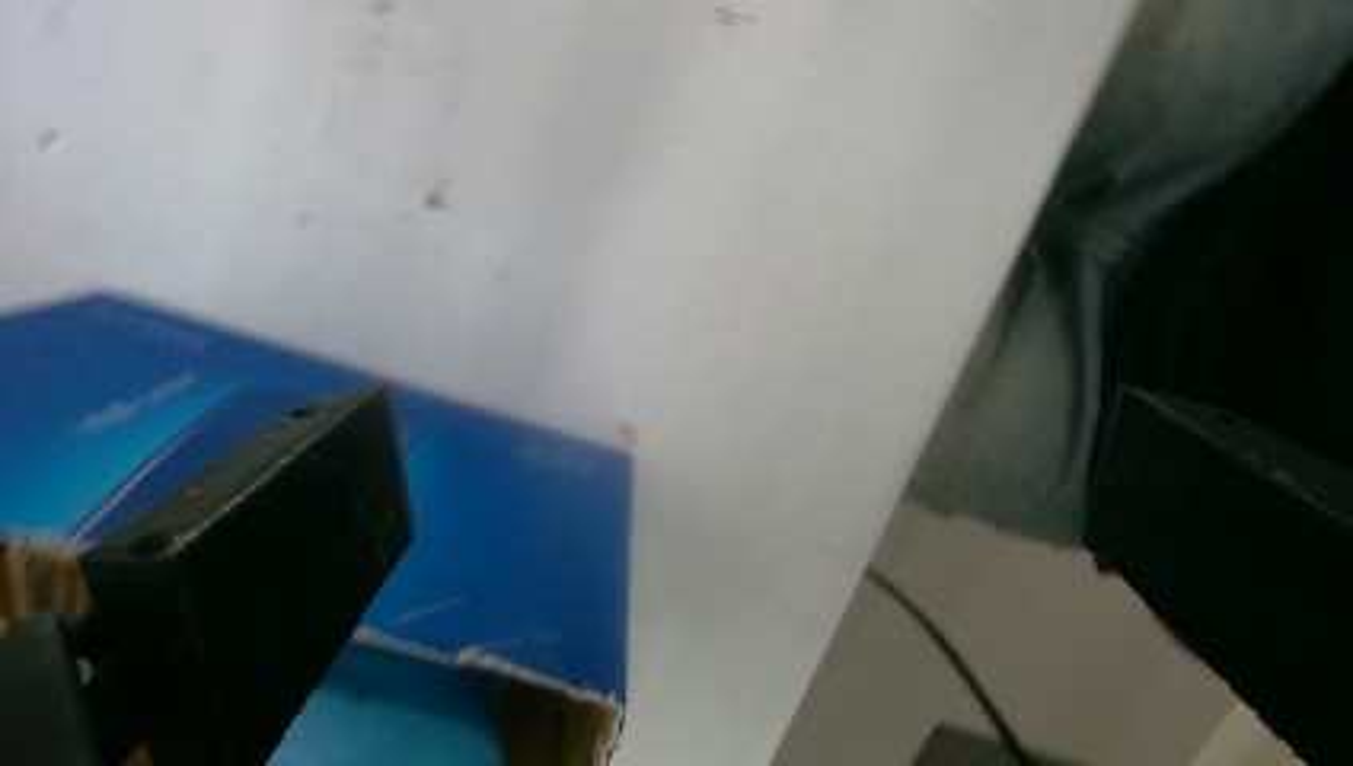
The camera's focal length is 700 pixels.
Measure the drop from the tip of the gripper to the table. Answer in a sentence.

I'd estimate 208 mm.

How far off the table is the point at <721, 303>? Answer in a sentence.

It's 0 mm up.

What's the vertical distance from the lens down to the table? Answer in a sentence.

It's 313 mm up.

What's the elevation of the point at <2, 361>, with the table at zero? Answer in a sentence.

It's 85 mm up.

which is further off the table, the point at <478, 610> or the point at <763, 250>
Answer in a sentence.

The point at <478, 610> is higher.

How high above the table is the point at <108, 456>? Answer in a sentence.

It's 120 mm up.

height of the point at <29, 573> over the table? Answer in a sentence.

Its height is 161 mm.

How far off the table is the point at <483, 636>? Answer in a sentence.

Its height is 151 mm.

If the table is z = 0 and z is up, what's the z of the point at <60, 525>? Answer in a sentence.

It's 154 mm up.

